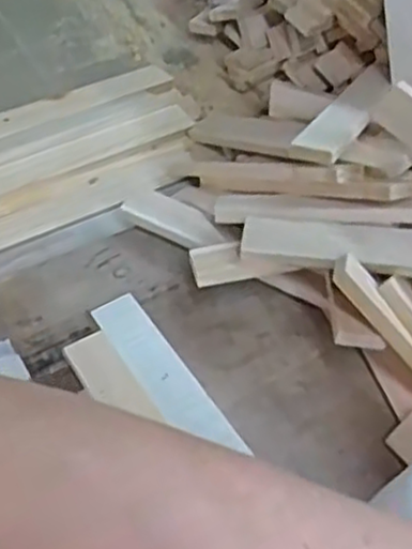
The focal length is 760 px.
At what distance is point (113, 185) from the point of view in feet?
1.876

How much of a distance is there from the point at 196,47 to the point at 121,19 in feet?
0.274

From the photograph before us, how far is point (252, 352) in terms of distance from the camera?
0.477m

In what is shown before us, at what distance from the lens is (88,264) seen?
19.80 inches

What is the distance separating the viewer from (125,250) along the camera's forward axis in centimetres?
51.7

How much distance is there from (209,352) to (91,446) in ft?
0.852

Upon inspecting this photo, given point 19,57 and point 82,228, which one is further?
point 19,57

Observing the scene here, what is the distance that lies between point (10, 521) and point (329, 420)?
0.290 metres

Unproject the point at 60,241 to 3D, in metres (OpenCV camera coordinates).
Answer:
(-0.102, -0.023, 0.527)

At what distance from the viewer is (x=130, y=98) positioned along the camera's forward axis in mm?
617

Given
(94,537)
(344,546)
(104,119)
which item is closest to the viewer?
(94,537)

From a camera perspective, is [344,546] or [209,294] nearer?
[344,546]

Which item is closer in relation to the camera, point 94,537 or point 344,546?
point 94,537

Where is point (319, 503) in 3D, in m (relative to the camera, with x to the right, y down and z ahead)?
(0.035, 0.072, 0.254)

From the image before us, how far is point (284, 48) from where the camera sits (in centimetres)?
62.8

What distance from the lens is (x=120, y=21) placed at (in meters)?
0.704

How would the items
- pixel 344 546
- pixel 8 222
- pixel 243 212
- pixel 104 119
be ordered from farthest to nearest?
pixel 104 119
pixel 8 222
pixel 243 212
pixel 344 546

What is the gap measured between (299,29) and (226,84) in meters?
0.092

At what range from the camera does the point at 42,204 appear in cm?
54.8

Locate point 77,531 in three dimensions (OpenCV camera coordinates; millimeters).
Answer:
(-35, 68, 209)

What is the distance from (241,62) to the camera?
0.640m

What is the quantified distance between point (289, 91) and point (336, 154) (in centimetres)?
13.7

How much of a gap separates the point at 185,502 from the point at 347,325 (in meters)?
0.228
